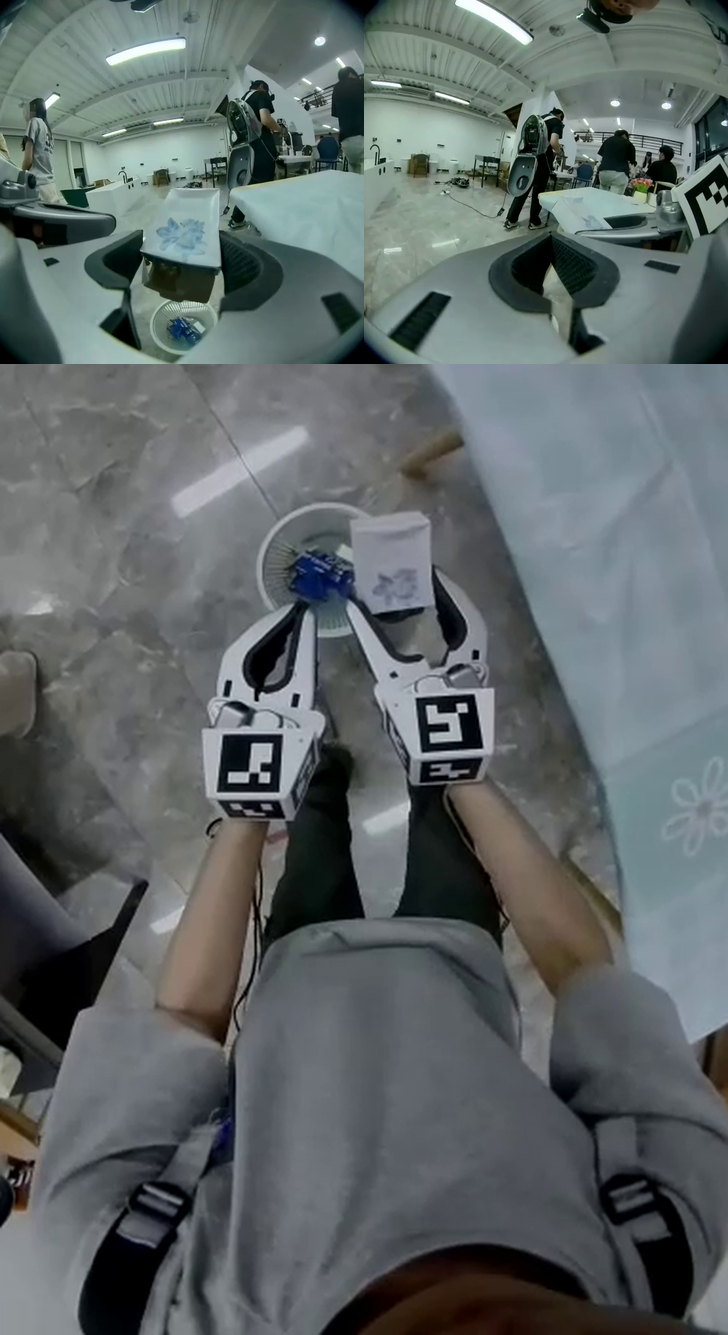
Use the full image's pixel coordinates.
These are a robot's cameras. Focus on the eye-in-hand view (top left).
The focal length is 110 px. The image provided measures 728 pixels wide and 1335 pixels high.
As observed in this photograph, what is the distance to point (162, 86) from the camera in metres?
2.126

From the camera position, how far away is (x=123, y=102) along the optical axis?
244.4 centimetres

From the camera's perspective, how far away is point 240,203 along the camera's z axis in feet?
0.889

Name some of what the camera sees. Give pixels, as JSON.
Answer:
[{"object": "round white mesh bin", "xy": [160, 334]}, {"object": "crumpled blue scrap", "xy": [181, 330]}]

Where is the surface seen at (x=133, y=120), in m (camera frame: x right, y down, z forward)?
(-1.797, -2.285, 3.433)

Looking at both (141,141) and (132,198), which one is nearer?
(132,198)

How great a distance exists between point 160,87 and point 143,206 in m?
2.972

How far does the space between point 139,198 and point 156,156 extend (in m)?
2.452

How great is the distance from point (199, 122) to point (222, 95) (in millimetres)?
1938

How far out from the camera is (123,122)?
3434mm

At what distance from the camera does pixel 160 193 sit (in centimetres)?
314.8

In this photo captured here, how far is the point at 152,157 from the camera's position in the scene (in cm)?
467.7

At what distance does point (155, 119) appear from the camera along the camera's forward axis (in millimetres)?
3913

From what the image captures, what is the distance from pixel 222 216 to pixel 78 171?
5.535 meters

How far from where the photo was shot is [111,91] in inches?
68.91

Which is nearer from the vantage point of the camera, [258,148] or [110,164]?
[258,148]

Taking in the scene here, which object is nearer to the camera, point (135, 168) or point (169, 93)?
point (169, 93)

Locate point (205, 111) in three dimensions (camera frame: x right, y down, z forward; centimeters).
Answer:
(90.9, -273.2, 365.8)
